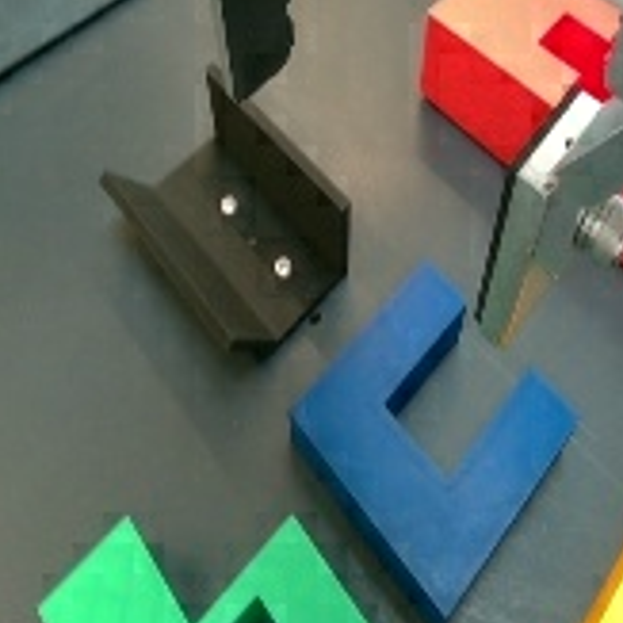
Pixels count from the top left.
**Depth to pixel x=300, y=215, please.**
Approx. 354 mm.

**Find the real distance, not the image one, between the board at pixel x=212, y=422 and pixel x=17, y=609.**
Approx. 110 mm.

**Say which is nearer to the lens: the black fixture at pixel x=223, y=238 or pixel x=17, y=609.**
Pixel x=17, y=609.

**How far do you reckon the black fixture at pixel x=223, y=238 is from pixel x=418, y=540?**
Approx. 180 mm.

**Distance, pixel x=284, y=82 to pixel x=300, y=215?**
Approx. 113 mm.

